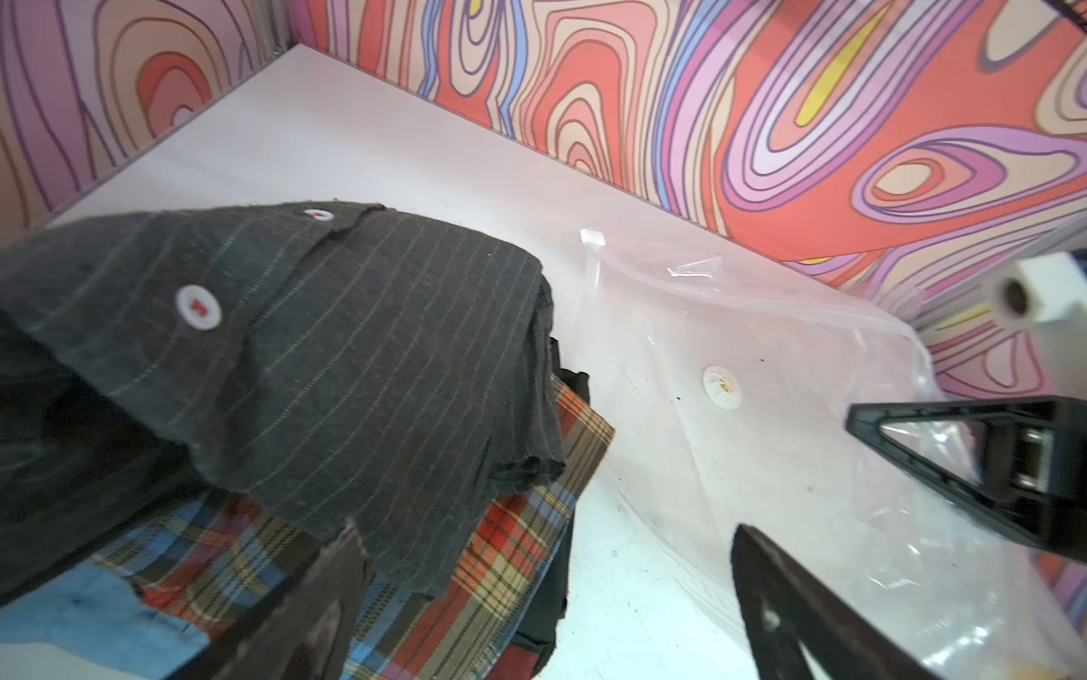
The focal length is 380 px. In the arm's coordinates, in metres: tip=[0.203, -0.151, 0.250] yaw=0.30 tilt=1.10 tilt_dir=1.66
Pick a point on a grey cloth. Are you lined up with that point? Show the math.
Grey cloth: pixel (364, 400)
Where the gripper would land if lowered straight down: (456, 578)
Gap right in the image ≈ -0.055 m
Gap up in the image ≈ 0.049 m
Image right, in the arm's axes = (cos(yaw), sin(yaw)) = (cos(0.30), sin(0.30)) = (0.955, 0.296)
Image up, in the arm's axes = (-sin(yaw), cos(yaw)) = (-0.296, 0.955)
Move = gap right × image right + gap up × image up = -0.055 × (0.955, 0.296) + 0.049 × (-0.296, 0.955) = (-0.067, 0.031) m
Goal = tip + move = (0.203, -0.151) + (-0.067, 0.031) = (0.136, -0.120) m
Length of the move = √((-0.067)² + 0.031²) = 0.074 m
Lined up (within 0.02 m)? 0.074 ≥ 0.02, so no
